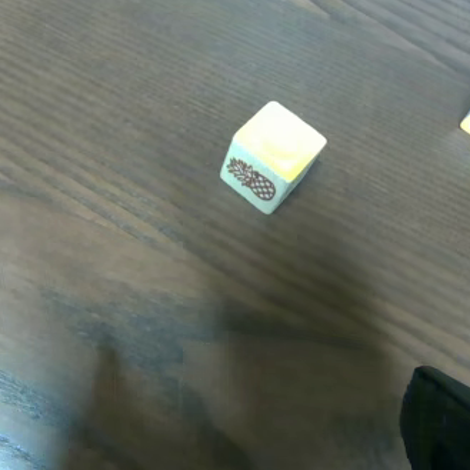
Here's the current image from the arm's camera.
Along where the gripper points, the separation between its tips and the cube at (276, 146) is 0.108 metres.
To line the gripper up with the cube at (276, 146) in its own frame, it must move 0.020 metres up.
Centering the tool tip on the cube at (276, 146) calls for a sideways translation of 0.036 metres right.
